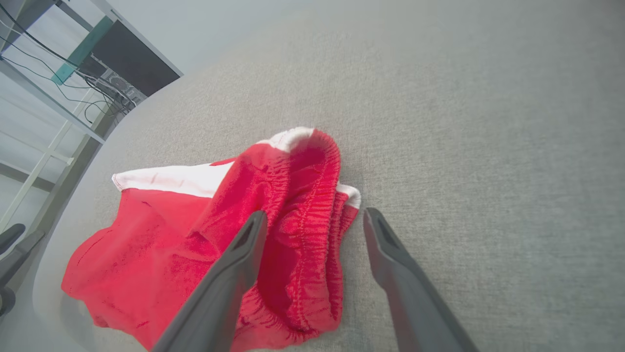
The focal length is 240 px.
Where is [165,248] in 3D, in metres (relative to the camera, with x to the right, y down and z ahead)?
(-0.126, 0.045, 0.206)

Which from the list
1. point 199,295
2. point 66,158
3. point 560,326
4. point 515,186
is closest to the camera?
point 199,295

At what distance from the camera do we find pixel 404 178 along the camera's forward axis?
145 millimetres

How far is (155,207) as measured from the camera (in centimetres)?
22.3

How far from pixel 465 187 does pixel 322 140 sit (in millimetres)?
81

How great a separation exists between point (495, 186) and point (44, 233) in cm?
253.9

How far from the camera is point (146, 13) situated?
2.273ft

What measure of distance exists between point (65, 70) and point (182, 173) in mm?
1312

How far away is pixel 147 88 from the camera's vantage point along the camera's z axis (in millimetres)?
1359

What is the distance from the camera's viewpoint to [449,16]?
181mm

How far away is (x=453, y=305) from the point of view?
11.5 cm

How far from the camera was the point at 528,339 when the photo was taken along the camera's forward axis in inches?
3.89

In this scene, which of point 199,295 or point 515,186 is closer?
point 199,295

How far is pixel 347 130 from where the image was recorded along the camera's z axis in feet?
0.59

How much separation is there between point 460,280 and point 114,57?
1690 mm

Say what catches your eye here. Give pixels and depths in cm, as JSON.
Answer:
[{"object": "dark computer case", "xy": [132, 64], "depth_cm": 128.4}, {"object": "garment", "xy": [161, 230], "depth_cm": 22.5}]

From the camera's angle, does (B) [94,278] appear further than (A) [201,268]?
Yes

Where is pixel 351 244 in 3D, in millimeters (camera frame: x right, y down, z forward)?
(24, 30, 147)
